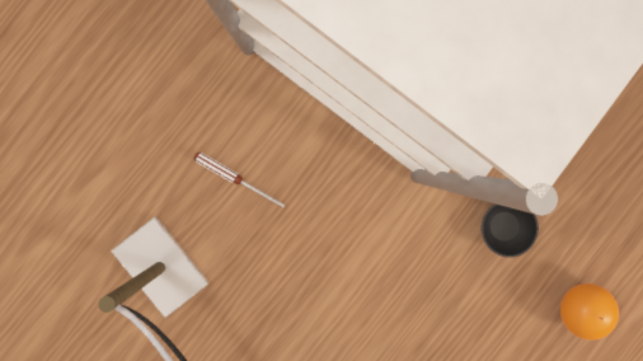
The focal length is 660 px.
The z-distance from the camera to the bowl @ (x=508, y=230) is 993 millimeters.
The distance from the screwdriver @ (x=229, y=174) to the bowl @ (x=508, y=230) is 426 millimeters.
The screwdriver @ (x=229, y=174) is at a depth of 977 millimeters.
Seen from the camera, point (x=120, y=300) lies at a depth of 759 millimeters.
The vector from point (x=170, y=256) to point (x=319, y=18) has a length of 627 millimeters.
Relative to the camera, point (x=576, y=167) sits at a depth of 994 millimeters.
